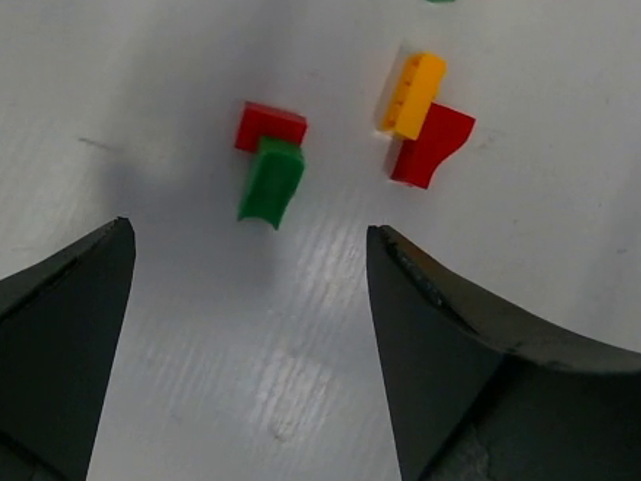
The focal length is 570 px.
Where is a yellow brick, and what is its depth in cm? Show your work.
Position in the image: (424, 70)
Endpoints: (397, 134), (430, 55)
Size in pixels = sqrt((430 - 397)^2 + (134 - 55)^2) = 86 px
Real size ≈ 3.2 cm
Distance = focal length * real size / size in pixels = 570 * 3.2 / 86 = 21.2 cm
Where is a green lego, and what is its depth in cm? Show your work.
Position in the image: (278, 168)
Endpoints: (262, 218), (285, 142)
Size in pixels = sqrt((285 - 262)^2 + (218 - 142)^2) = 79 px
Real size ≈ 2.9 cm
Distance = focal length * real size / size in pixels = 570 * 2.9 / 79 = 20.9 cm
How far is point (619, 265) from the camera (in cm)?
24.2
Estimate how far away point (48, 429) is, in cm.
9.7
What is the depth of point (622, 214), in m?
0.241
